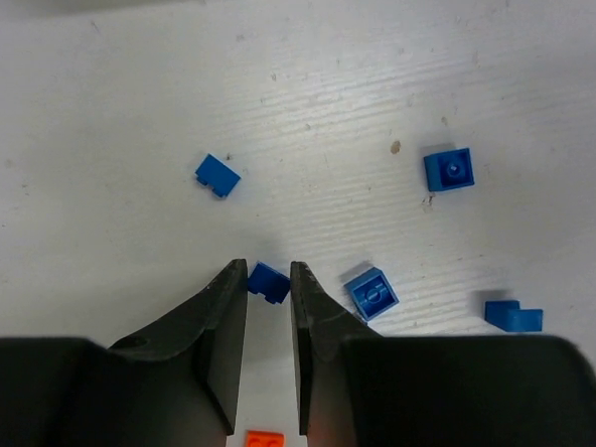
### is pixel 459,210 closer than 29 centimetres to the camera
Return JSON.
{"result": true}

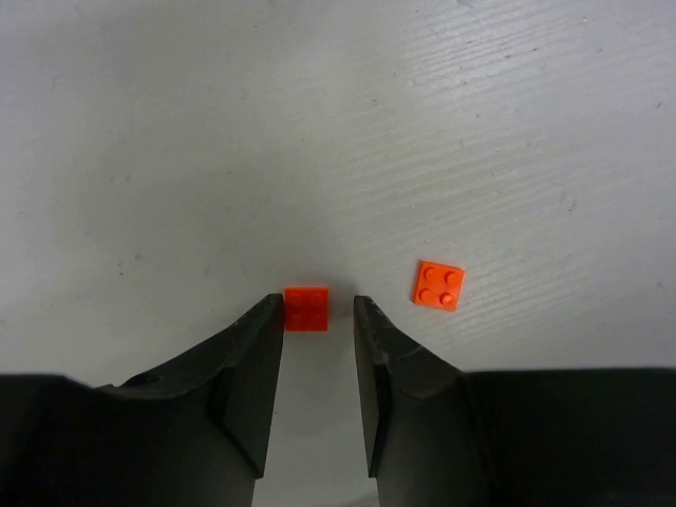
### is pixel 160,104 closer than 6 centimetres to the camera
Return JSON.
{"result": false}

